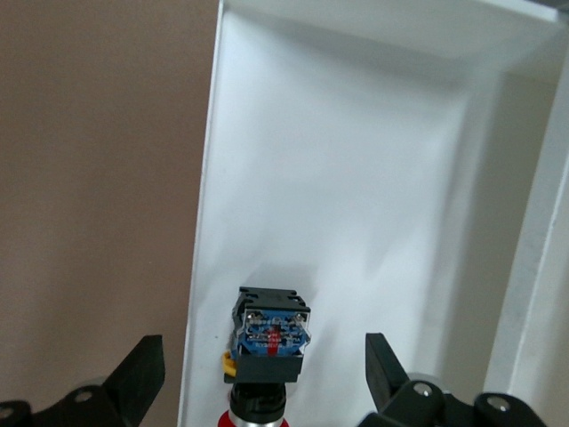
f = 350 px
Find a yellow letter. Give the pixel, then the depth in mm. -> not visible
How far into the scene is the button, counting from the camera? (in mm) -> 183
